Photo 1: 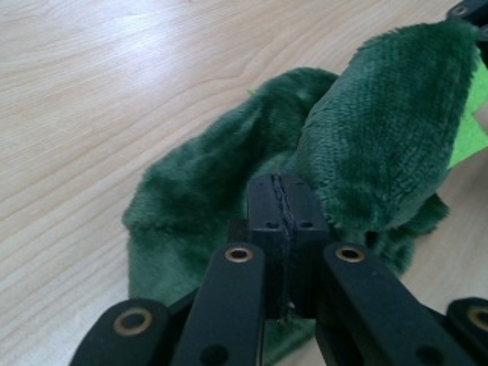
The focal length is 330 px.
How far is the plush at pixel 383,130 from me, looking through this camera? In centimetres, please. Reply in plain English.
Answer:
From the lens, the plush at pixel 383,130 is about 9.2 cm away.
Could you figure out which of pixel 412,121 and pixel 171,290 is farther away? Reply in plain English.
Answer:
Between pixel 171,290 and pixel 412,121, the one that lies farther from the camera is pixel 171,290.
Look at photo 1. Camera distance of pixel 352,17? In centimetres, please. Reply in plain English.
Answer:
The camera sees pixel 352,17 at a depth of 32.6 cm.
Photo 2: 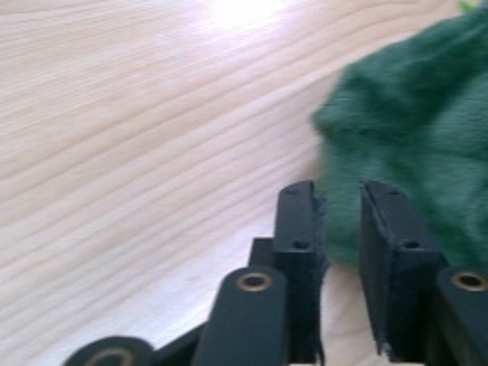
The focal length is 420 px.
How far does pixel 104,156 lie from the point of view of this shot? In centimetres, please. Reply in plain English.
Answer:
Looking through the camera, pixel 104,156 is about 19.3 cm away.
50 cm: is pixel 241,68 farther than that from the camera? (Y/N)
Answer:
N
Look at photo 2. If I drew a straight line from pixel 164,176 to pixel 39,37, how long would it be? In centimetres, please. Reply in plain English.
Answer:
From pixel 164,176 to pixel 39,37 it is 10.8 cm.
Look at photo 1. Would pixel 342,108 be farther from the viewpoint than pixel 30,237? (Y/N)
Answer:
N
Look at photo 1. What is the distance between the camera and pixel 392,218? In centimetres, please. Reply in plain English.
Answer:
Measured from the camera, pixel 392,218 is 9.3 cm away.
